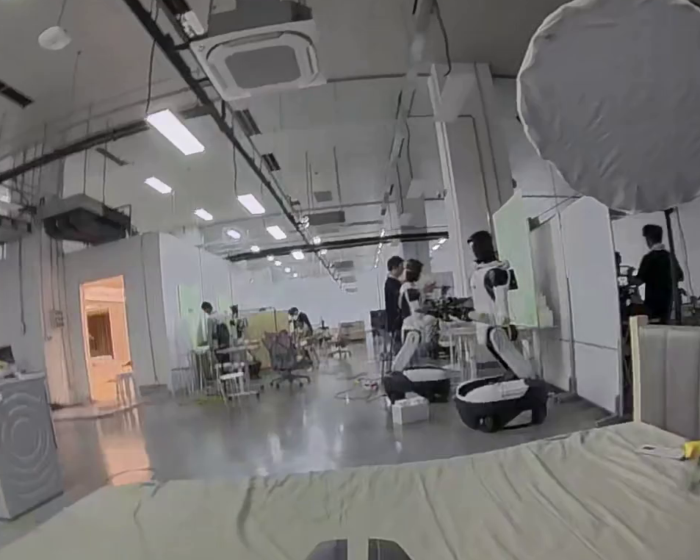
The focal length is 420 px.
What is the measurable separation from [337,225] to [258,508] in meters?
7.661

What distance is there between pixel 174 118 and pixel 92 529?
4.438 m

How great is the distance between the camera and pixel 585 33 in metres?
1.073

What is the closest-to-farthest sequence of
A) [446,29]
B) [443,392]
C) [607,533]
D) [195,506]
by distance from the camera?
1. [607,533]
2. [195,506]
3. [443,392]
4. [446,29]

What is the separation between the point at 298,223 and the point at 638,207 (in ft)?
23.612

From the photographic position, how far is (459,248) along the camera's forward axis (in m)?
6.096

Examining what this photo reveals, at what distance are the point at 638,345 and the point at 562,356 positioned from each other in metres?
2.820

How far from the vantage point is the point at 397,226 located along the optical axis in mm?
8225

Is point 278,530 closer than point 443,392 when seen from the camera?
Yes

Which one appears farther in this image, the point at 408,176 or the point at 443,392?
the point at 408,176

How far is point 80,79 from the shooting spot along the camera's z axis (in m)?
5.294

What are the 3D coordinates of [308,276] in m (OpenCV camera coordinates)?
(-0.785, -0.072, 7.881)

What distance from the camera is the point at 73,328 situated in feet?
21.952

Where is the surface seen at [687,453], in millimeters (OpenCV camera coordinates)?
(933, 425, 827)

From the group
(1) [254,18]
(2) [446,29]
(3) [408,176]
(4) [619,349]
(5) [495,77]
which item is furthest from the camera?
(3) [408,176]

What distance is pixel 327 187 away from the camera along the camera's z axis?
353.07 inches

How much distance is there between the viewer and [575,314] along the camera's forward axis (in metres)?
3.416

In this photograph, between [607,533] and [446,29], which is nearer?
[607,533]

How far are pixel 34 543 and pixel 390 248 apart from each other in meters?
7.630

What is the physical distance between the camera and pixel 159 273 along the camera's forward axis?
22.993 ft

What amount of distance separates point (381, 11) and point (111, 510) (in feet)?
20.700

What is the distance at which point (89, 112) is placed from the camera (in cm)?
606.6

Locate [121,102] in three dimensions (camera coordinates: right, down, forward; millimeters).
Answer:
(-3748, -3128, 6064)
